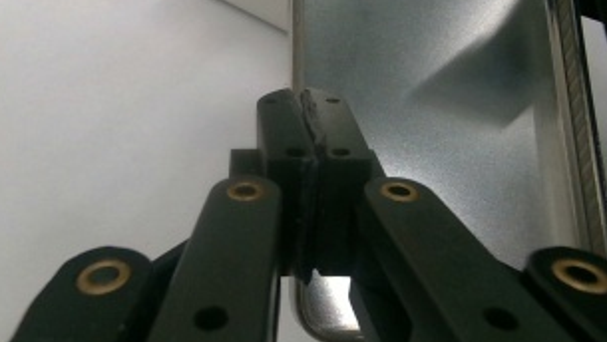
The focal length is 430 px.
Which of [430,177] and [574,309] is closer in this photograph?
[574,309]

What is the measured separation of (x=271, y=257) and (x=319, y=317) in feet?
0.197

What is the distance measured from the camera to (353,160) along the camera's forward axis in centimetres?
8.7

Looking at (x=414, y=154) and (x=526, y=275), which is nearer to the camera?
(x=526, y=275)

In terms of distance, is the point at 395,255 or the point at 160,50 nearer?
the point at 395,255

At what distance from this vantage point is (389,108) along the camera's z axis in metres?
0.161

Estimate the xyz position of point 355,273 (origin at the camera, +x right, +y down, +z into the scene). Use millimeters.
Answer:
(10, 21, 90)

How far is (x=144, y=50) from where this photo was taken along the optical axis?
30.8cm

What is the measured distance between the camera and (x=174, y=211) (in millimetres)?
225

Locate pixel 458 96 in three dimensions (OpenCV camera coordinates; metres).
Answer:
(0.058, -0.028, 0.167)

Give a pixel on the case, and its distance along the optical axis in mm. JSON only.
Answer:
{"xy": [432, 76], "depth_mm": 167}

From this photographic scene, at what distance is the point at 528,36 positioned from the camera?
7.00 inches

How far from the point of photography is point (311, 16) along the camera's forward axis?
17.0 centimetres

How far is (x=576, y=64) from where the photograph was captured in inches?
6.58

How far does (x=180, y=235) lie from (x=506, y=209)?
0.148 metres

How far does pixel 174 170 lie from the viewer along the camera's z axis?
244 millimetres

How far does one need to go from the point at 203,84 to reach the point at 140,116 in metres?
0.052

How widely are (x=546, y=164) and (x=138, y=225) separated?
183 mm
